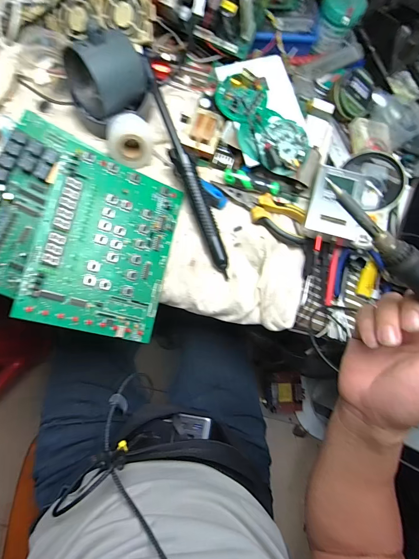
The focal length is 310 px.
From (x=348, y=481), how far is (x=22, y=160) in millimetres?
527

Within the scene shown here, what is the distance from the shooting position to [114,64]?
1.268ft

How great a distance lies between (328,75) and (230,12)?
0.617ft

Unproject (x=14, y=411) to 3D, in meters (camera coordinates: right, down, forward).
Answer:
(-0.593, 0.401, 0.938)

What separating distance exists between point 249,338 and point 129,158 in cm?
80.2

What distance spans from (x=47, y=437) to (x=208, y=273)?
37.3 cm

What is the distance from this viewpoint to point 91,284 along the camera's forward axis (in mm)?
384

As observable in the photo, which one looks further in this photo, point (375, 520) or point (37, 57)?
point (37, 57)

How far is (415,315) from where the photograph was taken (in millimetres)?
243

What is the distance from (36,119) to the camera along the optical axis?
0.42 m

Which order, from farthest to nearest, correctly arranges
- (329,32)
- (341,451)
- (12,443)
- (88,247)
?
1. (12,443)
2. (329,32)
3. (88,247)
4. (341,451)

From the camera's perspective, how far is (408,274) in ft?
0.75

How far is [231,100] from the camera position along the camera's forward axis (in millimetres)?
433

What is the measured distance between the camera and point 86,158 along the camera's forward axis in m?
0.39

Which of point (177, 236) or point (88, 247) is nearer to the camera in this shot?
point (88, 247)

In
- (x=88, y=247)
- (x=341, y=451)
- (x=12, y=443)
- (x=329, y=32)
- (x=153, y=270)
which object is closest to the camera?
(x=341, y=451)

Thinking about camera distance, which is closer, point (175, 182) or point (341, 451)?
point (341, 451)

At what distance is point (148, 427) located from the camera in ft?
1.48

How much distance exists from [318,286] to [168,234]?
232 millimetres

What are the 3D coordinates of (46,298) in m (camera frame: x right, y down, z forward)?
(-0.187, 0.022, 0.358)

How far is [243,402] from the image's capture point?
0.55m

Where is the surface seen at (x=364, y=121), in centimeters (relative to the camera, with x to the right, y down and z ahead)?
(23.8, -24.3, 49.9)

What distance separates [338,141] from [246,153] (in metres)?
0.16
